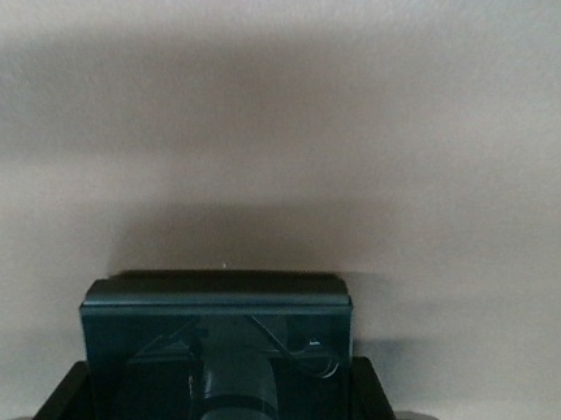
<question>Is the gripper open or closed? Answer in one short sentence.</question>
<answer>It's not clear from this photo whether the gripper is open or closed.</answer>
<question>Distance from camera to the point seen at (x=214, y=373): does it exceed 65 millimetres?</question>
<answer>Yep.</answer>
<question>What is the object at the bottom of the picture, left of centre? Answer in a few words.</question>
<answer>A dark, glossy, box-like device, probably part of the gripper</answer>
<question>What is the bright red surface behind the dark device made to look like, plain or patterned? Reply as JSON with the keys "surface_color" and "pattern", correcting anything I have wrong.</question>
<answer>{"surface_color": "greyish beige, not bright red", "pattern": "plain"}</answer>
